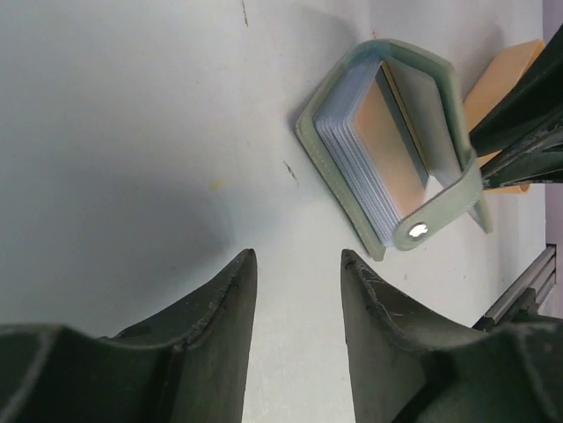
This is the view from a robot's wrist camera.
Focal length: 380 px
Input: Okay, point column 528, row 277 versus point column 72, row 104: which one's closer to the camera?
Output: Between point column 528, row 277 and point column 72, row 104, the one that comes first in depth is point column 72, row 104.
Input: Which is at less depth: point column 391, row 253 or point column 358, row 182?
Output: Comparing how far point column 391, row 253 and point column 358, row 182 are from the camera, the nearer is point column 358, row 182.
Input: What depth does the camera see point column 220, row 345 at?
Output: Point column 220, row 345 appears at a camera distance of 3.2 in.
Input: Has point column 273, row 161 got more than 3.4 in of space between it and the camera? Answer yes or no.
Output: yes
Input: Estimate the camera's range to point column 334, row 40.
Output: The estimated depth of point column 334, row 40 from the camera is 8.0 in.
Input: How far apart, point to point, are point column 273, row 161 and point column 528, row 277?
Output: The actual distance between point column 273, row 161 and point column 528, row 277 is close to 20.3 in.
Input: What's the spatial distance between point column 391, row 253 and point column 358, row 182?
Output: A string stretched from point column 391, row 253 to point column 358, row 182 would measure 3.0 in.
